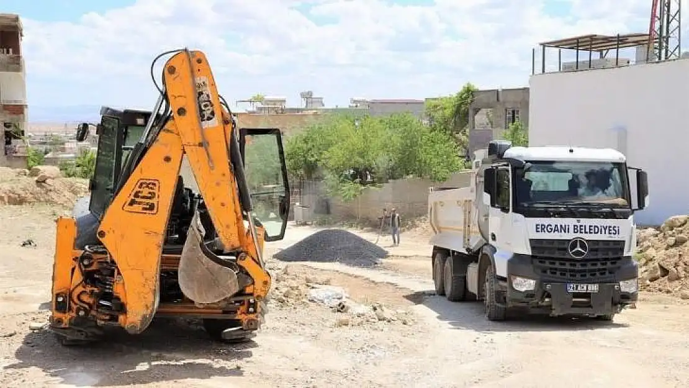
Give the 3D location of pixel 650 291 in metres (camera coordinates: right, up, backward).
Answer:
(6.43, -2.05, -17.30)

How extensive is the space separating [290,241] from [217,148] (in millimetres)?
26142

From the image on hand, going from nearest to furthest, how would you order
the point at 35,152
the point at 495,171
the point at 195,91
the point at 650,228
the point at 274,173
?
1. the point at 195,91
2. the point at 274,173
3. the point at 495,171
4. the point at 650,228
5. the point at 35,152

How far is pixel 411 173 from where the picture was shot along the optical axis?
39938mm

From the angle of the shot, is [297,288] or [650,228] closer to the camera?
[297,288]

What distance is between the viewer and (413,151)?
39.6 metres

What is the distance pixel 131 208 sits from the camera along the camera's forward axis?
8359mm

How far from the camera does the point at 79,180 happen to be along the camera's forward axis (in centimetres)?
3244

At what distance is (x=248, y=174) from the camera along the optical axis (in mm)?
9633

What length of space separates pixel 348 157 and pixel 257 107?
35.5 meters

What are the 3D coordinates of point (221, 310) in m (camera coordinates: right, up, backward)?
(-1.35, -1.28, -9.09)

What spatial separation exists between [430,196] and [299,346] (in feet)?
29.5

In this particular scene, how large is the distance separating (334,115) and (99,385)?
143 feet

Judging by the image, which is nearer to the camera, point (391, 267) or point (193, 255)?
point (193, 255)

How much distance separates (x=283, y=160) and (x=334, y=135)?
35.5 meters

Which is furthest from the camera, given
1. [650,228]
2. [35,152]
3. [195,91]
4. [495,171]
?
[35,152]

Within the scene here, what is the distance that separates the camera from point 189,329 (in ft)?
36.0

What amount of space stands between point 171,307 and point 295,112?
70943 millimetres

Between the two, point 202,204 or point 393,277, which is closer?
point 202,204

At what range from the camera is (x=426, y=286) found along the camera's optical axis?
67.7 feet

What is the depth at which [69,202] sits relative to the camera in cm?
3000

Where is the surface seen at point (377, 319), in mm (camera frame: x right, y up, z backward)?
(494, -1902, -12477)

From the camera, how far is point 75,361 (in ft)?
29.3
